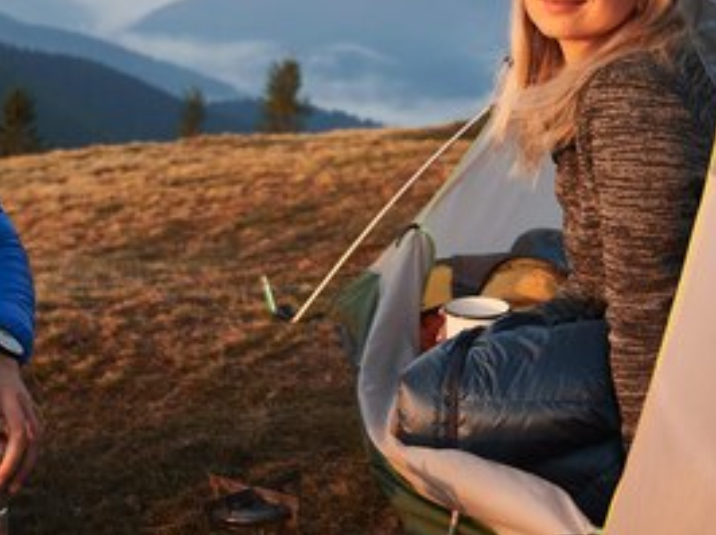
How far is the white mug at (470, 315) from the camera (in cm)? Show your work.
Edges: (439, 329), (510, 304)
Real size ≈ 20.7 cm
Size in pixels = √((510 - 439)² + (329 - 304)²) = 75 px
Focal length ≈ 1520 px
Distance = focal length · real size / size in pixels = 1520 · 20.7 / 75 = 419.5 cm
